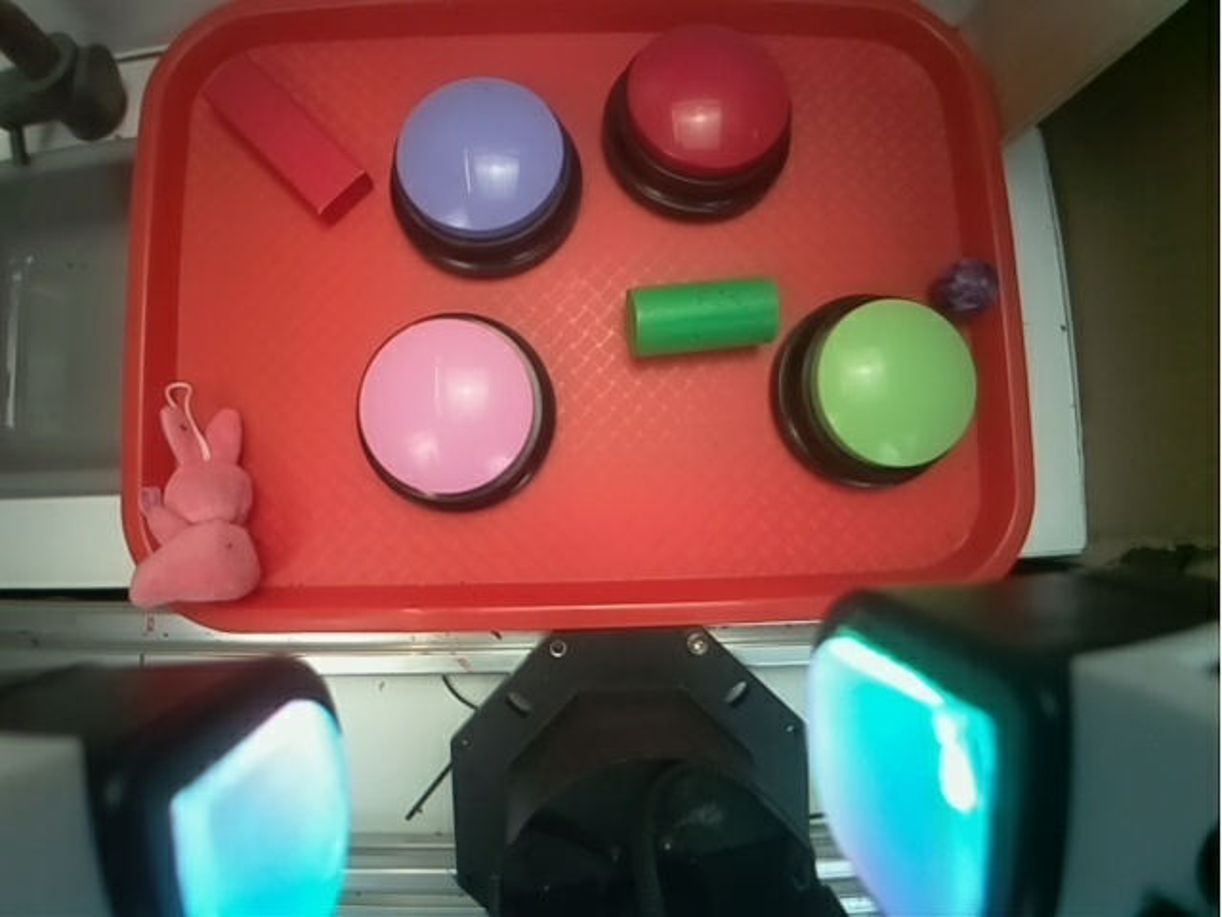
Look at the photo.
the tray at 287,516 to the green button at 888,383 straight line: 0.265 m
width of the green cylinder at 705,316: 0.029 m
the green cylinder at 705,316 span: 0.064 m
